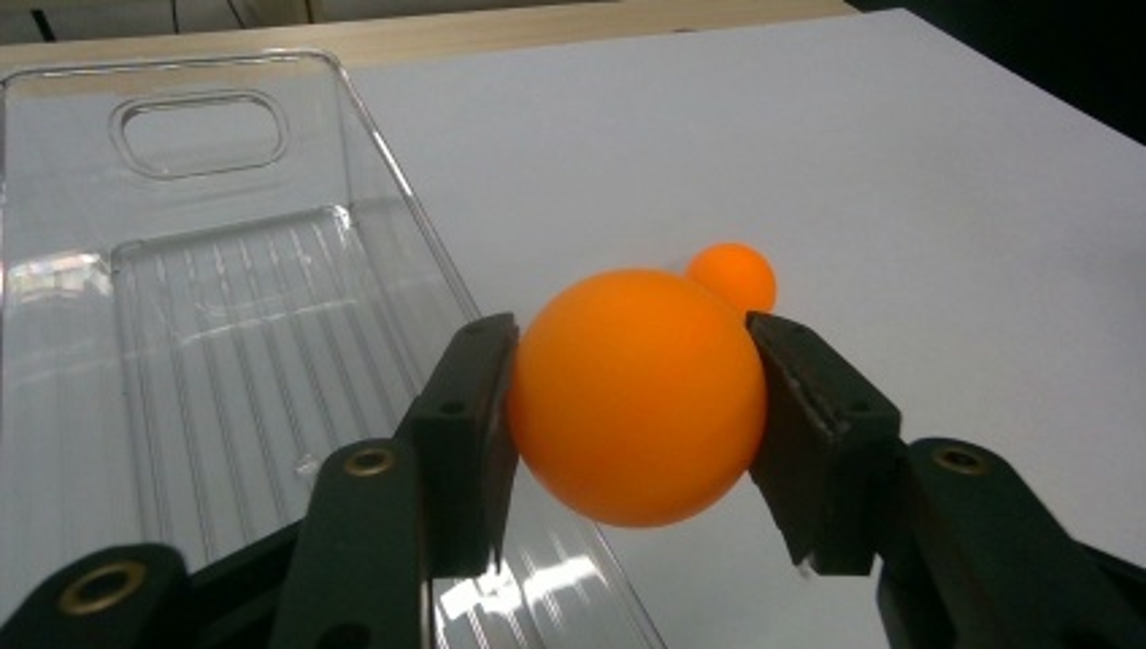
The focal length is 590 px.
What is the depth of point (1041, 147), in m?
0.441
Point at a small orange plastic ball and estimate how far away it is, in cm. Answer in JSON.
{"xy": [639, 396], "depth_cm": 7.0}
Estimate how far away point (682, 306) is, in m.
0.076
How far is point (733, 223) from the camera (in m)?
0.313
